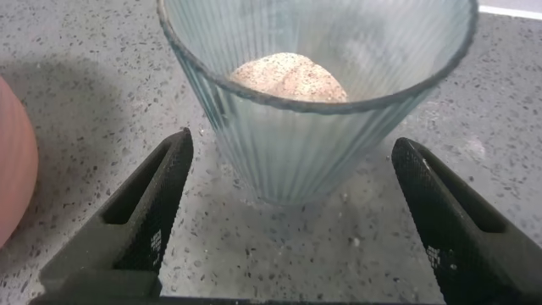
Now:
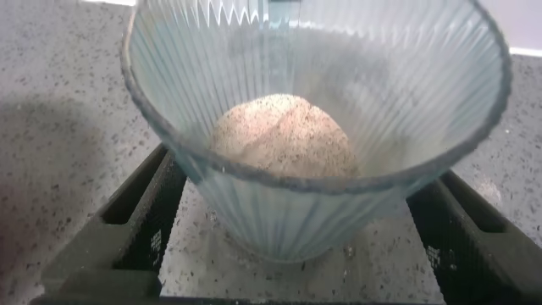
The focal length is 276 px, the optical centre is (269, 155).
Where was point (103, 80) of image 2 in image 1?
[115, 40]
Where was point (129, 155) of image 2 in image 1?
[145, 111]
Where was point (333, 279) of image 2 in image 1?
[329, 219]
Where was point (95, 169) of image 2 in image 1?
[115, 123]
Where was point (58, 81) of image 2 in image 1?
[73, 41]
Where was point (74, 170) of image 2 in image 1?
[95, 124]
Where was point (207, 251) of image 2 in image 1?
[218, 194]
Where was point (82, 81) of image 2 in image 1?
[95, 41]
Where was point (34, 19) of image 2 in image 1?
out of view
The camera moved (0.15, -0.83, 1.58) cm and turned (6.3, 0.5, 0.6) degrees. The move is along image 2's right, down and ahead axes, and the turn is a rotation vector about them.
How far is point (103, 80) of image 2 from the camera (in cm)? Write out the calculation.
Match in image 1: (115, 40)
Lens distortion: small
With the camera's turn undone = (115, 40) rotated by (-6.3, -0.5, -0.6) degrees = (117, 75)
Parallax in x = 117 − 103 = 14 px
Pixels from centre = 117 − 269 = -152 px
Depth = (focal length × move right − pixels from centre × move ahead) / parallax = (276 × 0.15 − (-152) × 1.58) / 14 = (41.4 − (-240.16)) / 14 = 281.56 / 14 = 20.1 cm
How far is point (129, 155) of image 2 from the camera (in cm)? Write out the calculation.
Match in image 1: (145, 111)
Lens distortion: small
With the camera's turn undone = (145, 111) rotated by (-6.3, -0.5, -0.6) degrees = (143, 143)
Parallax in x = 143 − 129 = 14 px
Pixels from centre = 143 − 269 = -126 px
Depth = (focal length × move right − pixels from centre × move ahead) / parallax = (276 × 0.15 − (-126) × 1.58) / 14 = (41.4 − (-199.08)) / 14 = 240.48 / 14 = 17.2 cm
